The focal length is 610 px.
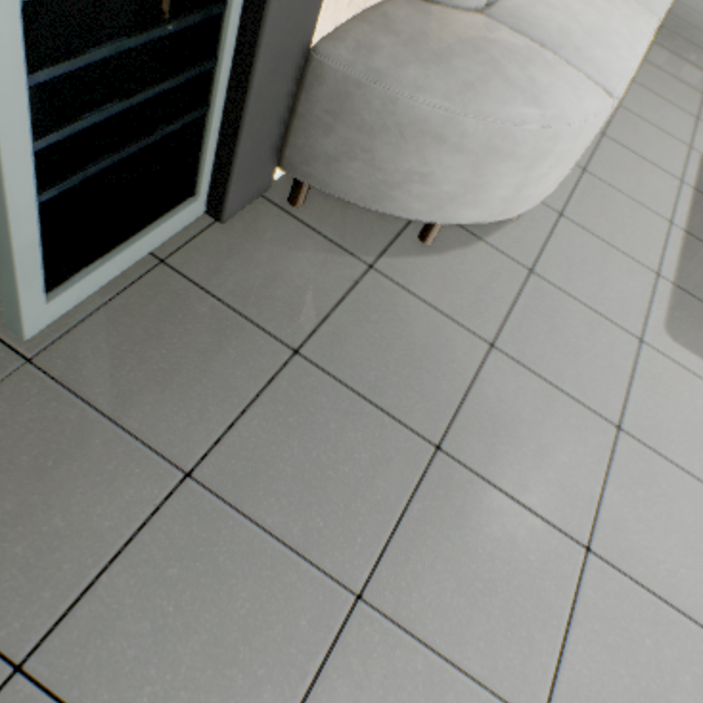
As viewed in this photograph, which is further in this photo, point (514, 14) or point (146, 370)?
point (514, 14)

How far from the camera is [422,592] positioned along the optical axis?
4.97ft

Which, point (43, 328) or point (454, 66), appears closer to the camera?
point (43, 328)

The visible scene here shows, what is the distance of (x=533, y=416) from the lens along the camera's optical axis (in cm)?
198

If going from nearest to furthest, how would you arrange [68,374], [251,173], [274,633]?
[274,633]
[68,374]
[251,173]

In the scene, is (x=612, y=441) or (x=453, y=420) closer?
(x=453, y=420)

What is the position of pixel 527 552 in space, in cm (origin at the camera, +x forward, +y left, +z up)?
(168, -48, -54)

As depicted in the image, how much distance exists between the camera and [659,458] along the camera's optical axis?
2.05 meters

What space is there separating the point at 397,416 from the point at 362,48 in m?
1.08

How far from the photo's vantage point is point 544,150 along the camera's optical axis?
200 cm

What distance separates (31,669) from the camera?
1177mm

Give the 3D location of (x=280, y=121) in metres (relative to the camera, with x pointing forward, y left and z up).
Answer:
(1.95, 0.23, 0.74)

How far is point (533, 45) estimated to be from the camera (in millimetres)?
2180

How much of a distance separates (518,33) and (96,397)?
6.39ft

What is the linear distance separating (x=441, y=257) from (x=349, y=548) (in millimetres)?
1200

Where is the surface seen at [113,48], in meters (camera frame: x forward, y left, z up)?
(1.24, 0.49, 0.62)

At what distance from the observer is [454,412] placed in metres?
1.88

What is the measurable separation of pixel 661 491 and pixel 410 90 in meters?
1.46

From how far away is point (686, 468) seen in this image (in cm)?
206

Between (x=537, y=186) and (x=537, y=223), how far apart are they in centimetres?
51

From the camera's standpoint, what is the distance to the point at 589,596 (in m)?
1.66

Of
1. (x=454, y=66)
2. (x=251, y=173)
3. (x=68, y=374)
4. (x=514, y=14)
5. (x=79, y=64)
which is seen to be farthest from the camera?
(x=514, y=14)

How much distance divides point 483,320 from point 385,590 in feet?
3.41
